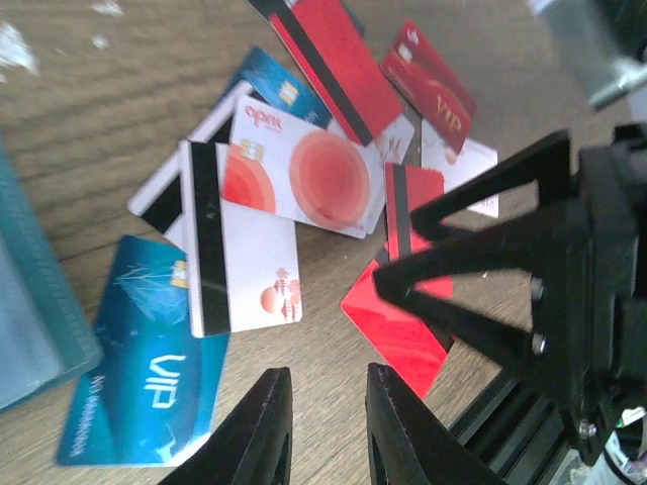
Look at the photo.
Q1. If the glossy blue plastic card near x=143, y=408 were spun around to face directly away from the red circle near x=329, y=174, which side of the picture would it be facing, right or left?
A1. left

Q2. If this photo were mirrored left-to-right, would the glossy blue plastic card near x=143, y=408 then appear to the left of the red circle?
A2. no

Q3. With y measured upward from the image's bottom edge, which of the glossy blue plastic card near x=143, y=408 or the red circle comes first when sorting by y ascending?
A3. the glossy blue plastic card

